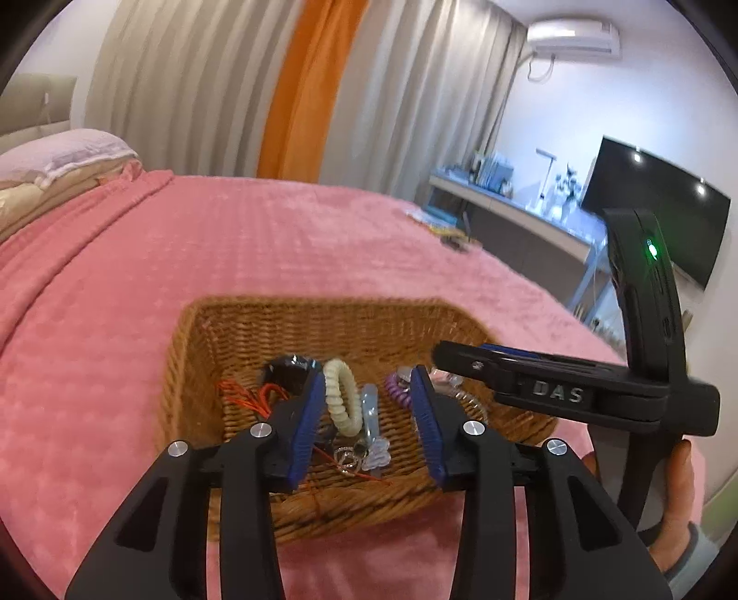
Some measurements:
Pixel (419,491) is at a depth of 12 cm.
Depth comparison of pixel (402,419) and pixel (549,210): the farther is pixel (549,210).
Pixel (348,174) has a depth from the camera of 185 cm.
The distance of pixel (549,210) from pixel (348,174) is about 143 cm.
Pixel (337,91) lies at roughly 148 cm from the camera.
